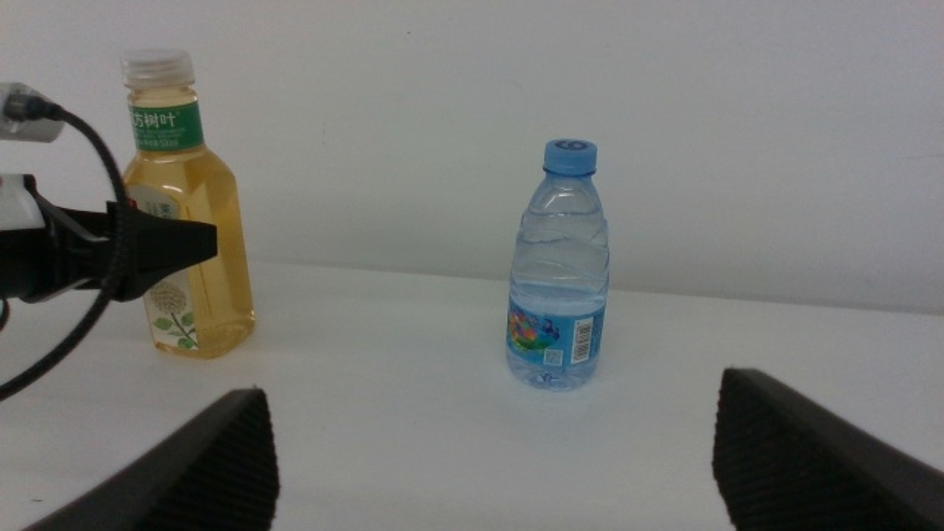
Query: From the camera's view, is it untrue that the blue cap at pixel column 568, row 154 is not to the right of the bottle at pixel column 179, row 177?
(A) no (B) yes
Result: B
Query: Seen from the camera, which direction should I sweep my arm to get from the blue cap at pixel column 568, row 154 over to the bottle at pixel column 179, row 177: right or left?
(A) left (B) right
Result: A
